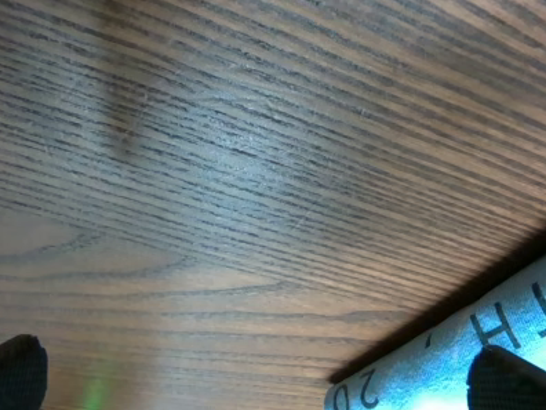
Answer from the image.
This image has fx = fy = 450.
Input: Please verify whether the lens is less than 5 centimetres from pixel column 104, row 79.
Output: no
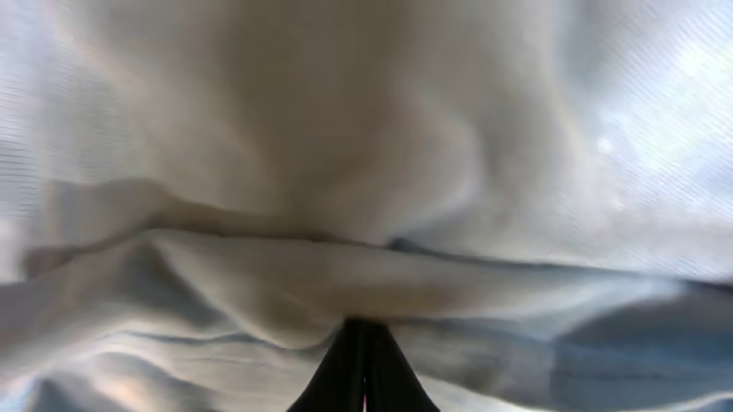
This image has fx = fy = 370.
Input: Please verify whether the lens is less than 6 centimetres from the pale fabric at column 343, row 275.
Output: no
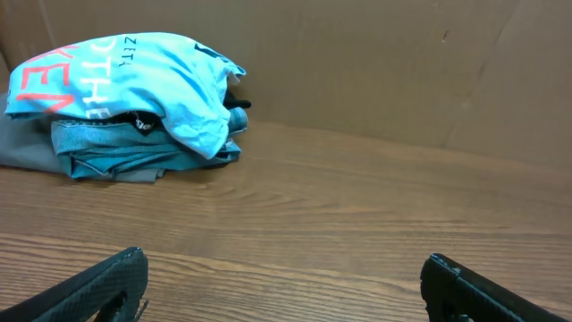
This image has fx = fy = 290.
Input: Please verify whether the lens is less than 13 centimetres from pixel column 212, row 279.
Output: no
